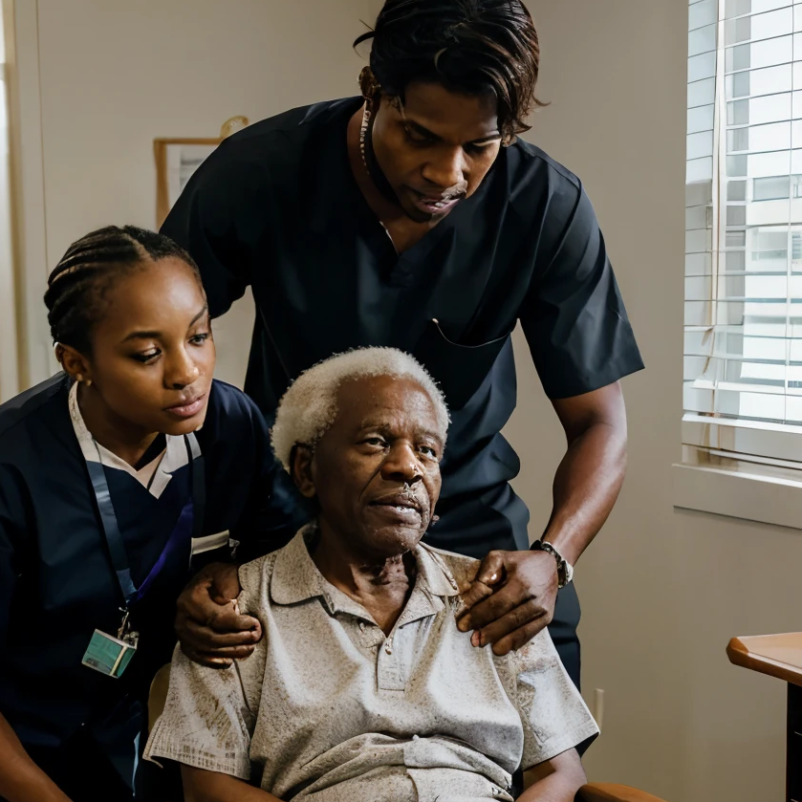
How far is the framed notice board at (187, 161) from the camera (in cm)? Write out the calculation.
Edge pixels: (247, 118), (156, 223)
Physical span ~ 39.6 cm
Apparent span = sqrt((247 - 156)**2 + (223 - 118)**2) = 139 px
Focal length ~ 1490 px
Distance = focal length * physical span / apparent span = 1490 * 39.6 / 139 = 424.5 cm
